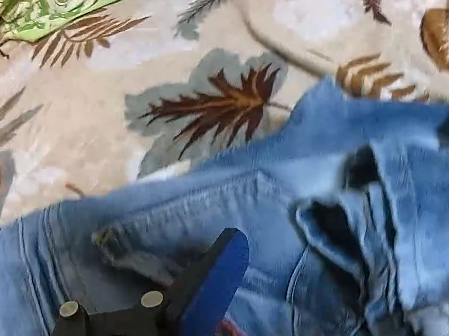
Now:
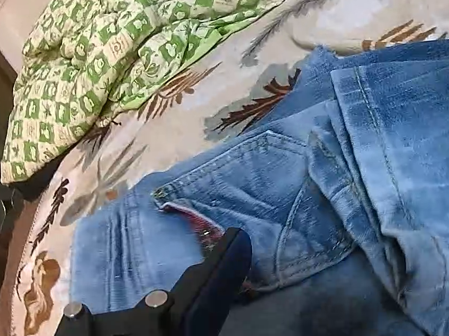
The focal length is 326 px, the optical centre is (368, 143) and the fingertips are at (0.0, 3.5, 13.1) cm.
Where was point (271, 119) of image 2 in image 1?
[259, 156]
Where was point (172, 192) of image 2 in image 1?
[124, 237]
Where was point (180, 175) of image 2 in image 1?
[135, 212]
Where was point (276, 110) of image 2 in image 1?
[261, 141]
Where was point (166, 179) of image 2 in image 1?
[113, 214]
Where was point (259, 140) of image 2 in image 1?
[247, 185]
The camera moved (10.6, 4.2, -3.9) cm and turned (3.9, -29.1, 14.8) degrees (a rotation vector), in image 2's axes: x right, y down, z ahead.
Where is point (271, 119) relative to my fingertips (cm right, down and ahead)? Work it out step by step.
Same point in image 1: (259, 156)
Lens distortion: small
With the camera's turn undone = (259, 156) rotated by (-3.9, 29.1, -14.8) degrees = (437, 183)
Parallax in x = 437 - 271 = 166 px
Pixels from centre = 437 - 368 = 69 px
Depth = (focal length × move right - pixels from centre × move ahead) / parallax = (326 × 10.6 - 69 × (-3.9)) / 166 = (3455.6 - (-269.1)) / 166 = 3724.7 / 166 = 22.4 cm
Right of the camera ≈ -6.9 cm
Down from the camera ≈ -1.7 cm
From the fingertips = (right, down, depth) - fingertips = (-6.9, -1.7, 22.4) - (0.0, 3.5, 13.1) = (-6.9, -5.2, 9.3) cm
Between the fingers? no
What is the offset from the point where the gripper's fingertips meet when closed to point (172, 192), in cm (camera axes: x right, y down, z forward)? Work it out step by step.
Same point in image 1: (124, 237)
Lens distortion: large, but it mostly cancels out here
With the camera's turn undone = (124, 237) rotated by (-3.9, 29.1, -14.8) degrees = (347, 273)
Parallax in x = 347 - 172 = 175 px
Pixels from centre = 347 - 368 = -21 px
Depth = (focal length × move right - pixels from centre × move ahead) / parallax = (326 × 10.6 - (-21) × (-3.9)) / 175 = (3455.6 - 81.9) / 175 = 3373.7 / 175 = 19.3 cm
Right of the camera ≈ -13.4 cm
Down from the camera ≈ 3.3 cm
From the fingertips = (right, down, depth) - fingertips = (-13.4, 3.3, 19.3) - (0.0, 3.5, 13.1) = (-13.4, -0.2, 6.2) cm
Between the fingers? no
